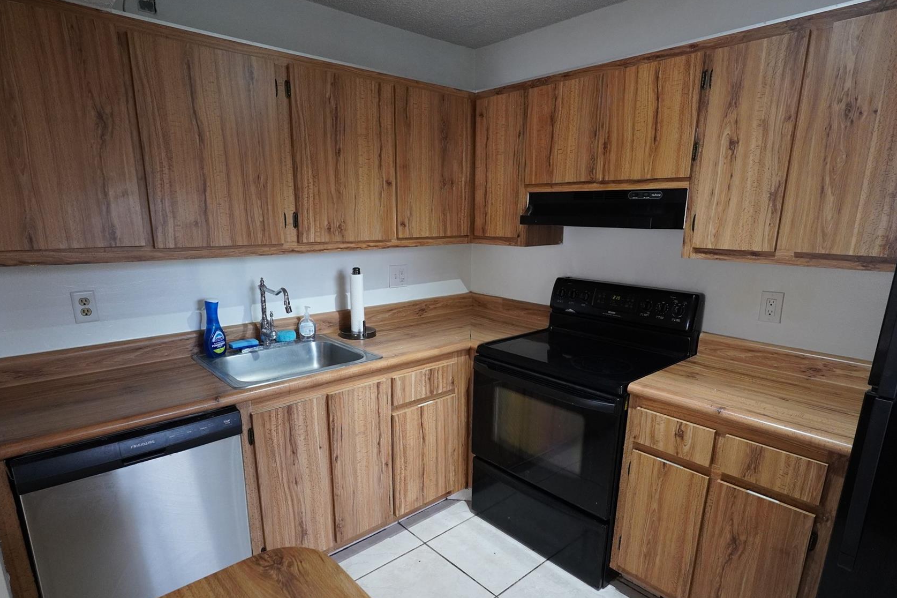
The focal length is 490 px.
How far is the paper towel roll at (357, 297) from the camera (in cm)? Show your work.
Opposite edges: (355, 267), (357, 335)
Real span ≈ 34.5 cm
Apparent span = √((357 − 355)² + (335 − 267)²) = 68 px
Depth = focal length × real span / apparent span = 490 × 34.5 / 68 = 248.6 cm
